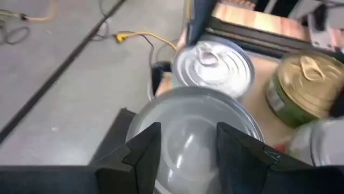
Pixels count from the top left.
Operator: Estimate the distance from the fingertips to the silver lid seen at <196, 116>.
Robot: roughly 0.9 cm
